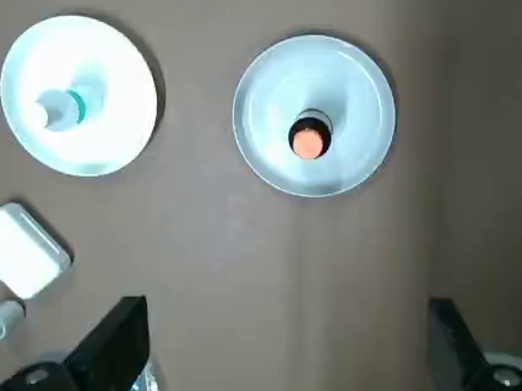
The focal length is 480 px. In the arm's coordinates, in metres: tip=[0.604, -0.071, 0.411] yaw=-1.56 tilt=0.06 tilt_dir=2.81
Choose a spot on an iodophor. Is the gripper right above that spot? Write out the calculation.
Iodophor: at (310, 141)
Spot straight below the gripper: (319, 145)
Gap right in the picture ≈ -0.009 m
Gap up in the picture ≈ 0.004 m
Picture right, in the arm's axes = (cos(yaw), sin(yaw)) = (cos(-1.56), sin(-1.56)) = (0.011, -1.000)
Picture up, in the arm's axes = (-sin(yaw), cos(yaw)) = (1.000, 0.011)
Move = gap right · picture right + gap up · picture up = -0.009 · (0.011, -1.000) + 0.004 · (1.000, 0.011) = (0.004, 0.009) m
New position = tip + move = (0.604, -0.071) + (0.004, 0.009) = (0.608, -0.062) m
Length of the move = √(0.004² + 0.009²) = 0.010 m
Lined up (within 0.02 m)? 0.010 < 0.02, so yes
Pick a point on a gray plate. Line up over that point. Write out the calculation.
Gray plate: at (261, 158)
Spot straight below the gripper: (319, 145)
Gap right in the picture ≈ -0.071 m
Gap up in the picture ≈ -0.031 m
Picture right, in the arm's axes = (cos(yaw), sin(yaw)) = (cos(-1.56), sin(-1.56)) = (0.011, -1.000)
Picture up, in the arm's axes = (-sin(yaw), cos(yaw)) = (1.000, 0.011)
Move = gap right · picture right + gap up · picture up = -0.071 · (0.011, -1.000) + (-0.031) · (1.000, 0.011) = (-0.032, 0.071) m
New position = tip + move = (0.604, -0.071) + (-0.032, 0.071) = (0.572, 0.000) m
Length of the move = √((-0.032)² + 0.071²) = 0.078 m
Lined up before moving (within 0.02 m)? 0.078 ≥ 0.02, so no
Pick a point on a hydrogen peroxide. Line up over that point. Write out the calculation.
Hydrogen peroxide: at (60, 110)
Spot straight below the gripper: (319, 145)
Gap right in the picture ≈ -0.277 m
Gap up in the picture ≈ 0.032 m
Picture right, in the arm's axes = (cos(yaw), sin(yaw)) = (cos(-1.56), sin(-1.56)) = (0.011, -1.000)
Picture up, in the arm's axes = (-sin(yaw), cos(yaw)) = (1.000, 0.011)
Move = gap right · picture right + gap up · picture up = -0.277 · (0.011, -1.000) + 0.032 · (1.000, 0.011) = (0.029, 0.277) m
New position = tip + move = (0.604, -0.071) + (0.029, 0.277) = (0.633, 0.206) m
Length of the move = √(0.029² + 0.277²) = 0.279 m
Lined up before moving (within 0.02 m)? 0.279 ≥ 0.02, so no
